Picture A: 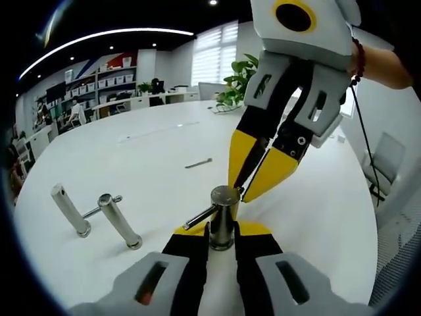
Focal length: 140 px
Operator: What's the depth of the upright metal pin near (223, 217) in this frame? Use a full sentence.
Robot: From the lens, the upright metal pin near (223, 217) is about 0.093 m away.
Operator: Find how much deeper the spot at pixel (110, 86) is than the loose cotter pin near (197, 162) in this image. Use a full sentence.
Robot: The spot at pixel (110, 86) is farther from the camera than the loose cotter pin near (197, 162) by 2.911 m.
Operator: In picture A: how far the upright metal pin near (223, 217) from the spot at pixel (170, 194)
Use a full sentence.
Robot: The vector from the upright metal pin near (223, 217) to the spot at pixel (170, 194) has a length of 0.103 m.
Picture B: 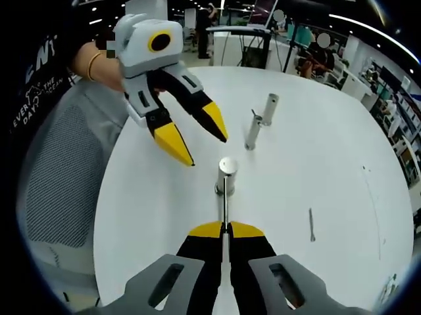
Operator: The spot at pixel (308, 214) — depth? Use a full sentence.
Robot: The spot at pixel (308, 214) sits 0.165 m from the camera.
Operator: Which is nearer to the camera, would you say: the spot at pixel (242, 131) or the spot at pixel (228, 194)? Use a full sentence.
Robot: The spot at pixel (242, 131) and the spot at pixel (228, 194) differ in depth, and the closer of them is the spot at pixel (228, 194).
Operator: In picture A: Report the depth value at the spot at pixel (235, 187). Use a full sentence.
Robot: The depth of the spot at pixel (235, 187) is 0.104 m.
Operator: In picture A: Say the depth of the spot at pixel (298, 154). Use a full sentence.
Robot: The camera sees the spot at pixel (298, 154) at a depth of 0.079 m.
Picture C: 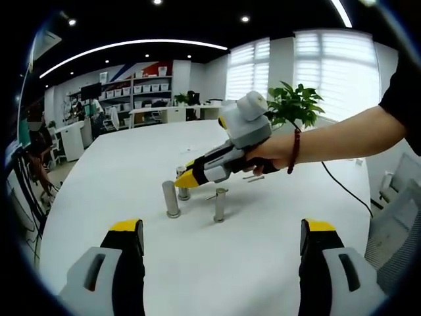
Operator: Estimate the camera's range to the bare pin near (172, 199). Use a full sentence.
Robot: Measured from the camera, the bare pin near (172, 199) is 0.203 m away.
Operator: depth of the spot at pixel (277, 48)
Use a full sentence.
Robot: The camera sees the spot at pixel (277, 48) at a depth of 2.182 m.
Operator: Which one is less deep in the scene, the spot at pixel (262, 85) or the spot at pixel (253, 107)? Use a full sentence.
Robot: Looking at the spot at pixel (262, 85) and the spot at pixel (253, 107), what sits nearer the lens is the spot at pixel (253, 107).
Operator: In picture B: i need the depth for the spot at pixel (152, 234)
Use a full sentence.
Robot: The camera depth at the spot at pixel (152, 234) is 0.149 m.
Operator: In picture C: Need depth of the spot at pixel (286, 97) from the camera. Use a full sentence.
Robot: The spot at pixel (286, 97) is at a depth of 0.756 m.
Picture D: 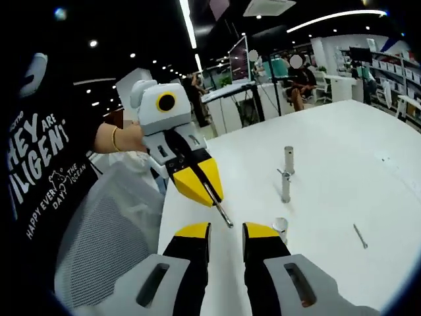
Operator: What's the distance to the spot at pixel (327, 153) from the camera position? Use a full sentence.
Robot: Seen from the camera, the spot at pixel (327, 153) lies at a depth of 0.267 m.
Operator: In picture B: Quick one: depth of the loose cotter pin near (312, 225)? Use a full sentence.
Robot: The loose cotter pin near (312, 225) is at a depth of 0.155 m.
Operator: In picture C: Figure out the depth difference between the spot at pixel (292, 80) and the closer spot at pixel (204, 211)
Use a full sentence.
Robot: The offset in depth of the spot at pixel (292, 80) relative to the spot at pixel (204, 211) is 1.936 m.
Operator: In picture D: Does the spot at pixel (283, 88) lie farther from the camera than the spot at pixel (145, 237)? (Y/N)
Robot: Y
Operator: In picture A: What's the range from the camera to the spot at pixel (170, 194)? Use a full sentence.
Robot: The spot at pixel (170, 194) has a depth from the camera of 0.171 m.
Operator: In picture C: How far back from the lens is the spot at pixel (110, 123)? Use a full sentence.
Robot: The camera sees the spot at pixel (110, 123) at a depth of 3.204 m.
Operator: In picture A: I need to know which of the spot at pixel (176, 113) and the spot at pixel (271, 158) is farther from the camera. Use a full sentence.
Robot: As for the spot at pixel (176, 113) and the spot at pixel (271, 158), the farther away is the spot at pixel (176, 113).
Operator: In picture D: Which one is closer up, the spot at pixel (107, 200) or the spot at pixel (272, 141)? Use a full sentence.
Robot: Depth-wise, of the spot at pixel (107, 200) and the spot at pixel (272, 141), the nearer is the spot at pixel (107, 200).
